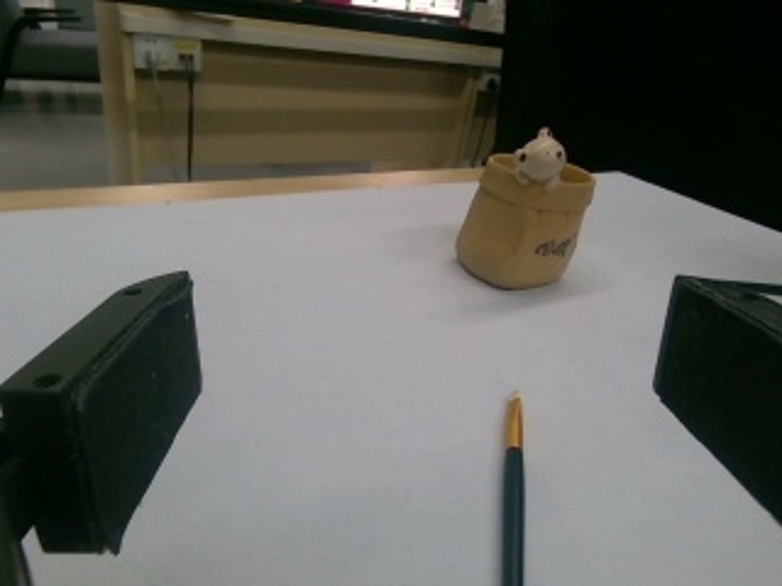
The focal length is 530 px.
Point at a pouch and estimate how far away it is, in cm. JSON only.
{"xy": [524, 223], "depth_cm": 34.3}
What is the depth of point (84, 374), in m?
0.07
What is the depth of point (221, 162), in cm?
165.3
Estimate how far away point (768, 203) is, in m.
1.06
